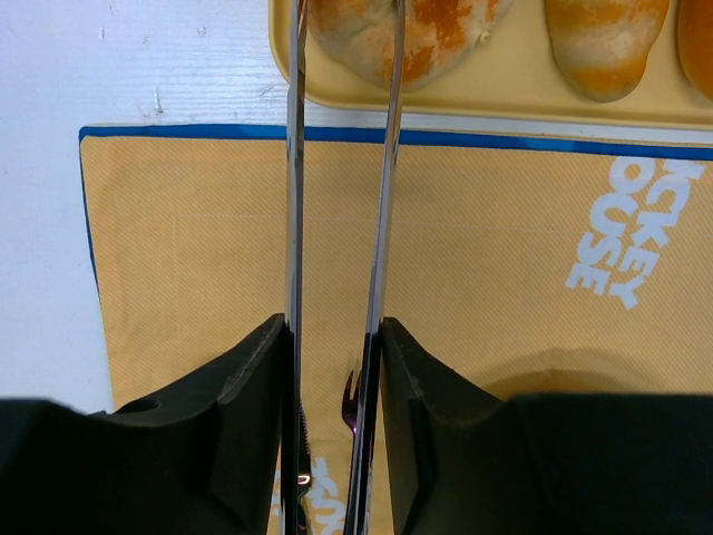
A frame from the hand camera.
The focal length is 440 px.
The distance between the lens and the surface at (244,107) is 23 cm.
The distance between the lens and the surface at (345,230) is 26 cm.
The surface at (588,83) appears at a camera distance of 22 cm.
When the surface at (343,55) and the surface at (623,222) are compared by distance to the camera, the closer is the surface at (343,55).
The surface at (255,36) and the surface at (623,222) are 23 cm apart.
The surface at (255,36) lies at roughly 22 cm from the camera.
